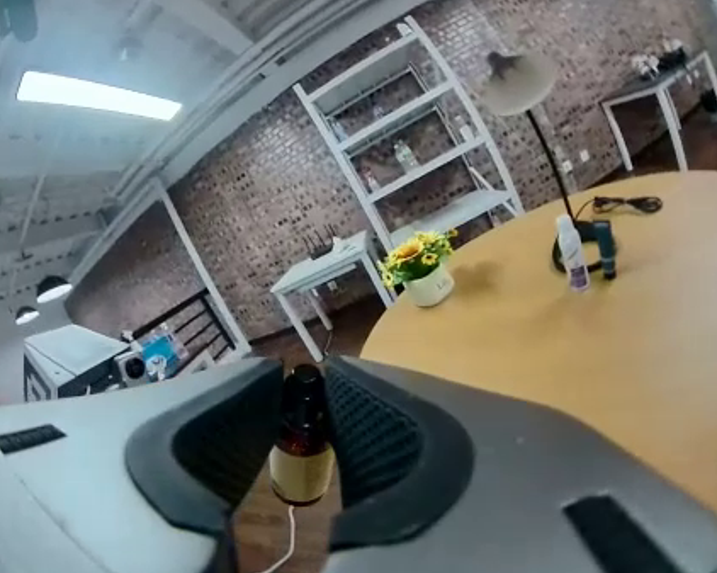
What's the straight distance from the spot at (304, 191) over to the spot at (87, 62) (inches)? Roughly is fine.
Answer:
About 90 inches
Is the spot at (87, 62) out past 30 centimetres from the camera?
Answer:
Yes
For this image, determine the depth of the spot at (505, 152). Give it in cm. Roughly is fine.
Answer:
About 209 centimetres
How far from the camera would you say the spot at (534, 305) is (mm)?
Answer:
About 490 millimetres
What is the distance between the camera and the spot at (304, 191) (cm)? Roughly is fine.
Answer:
About 242 centimetres
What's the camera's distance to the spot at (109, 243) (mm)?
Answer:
About 3010 millimetres
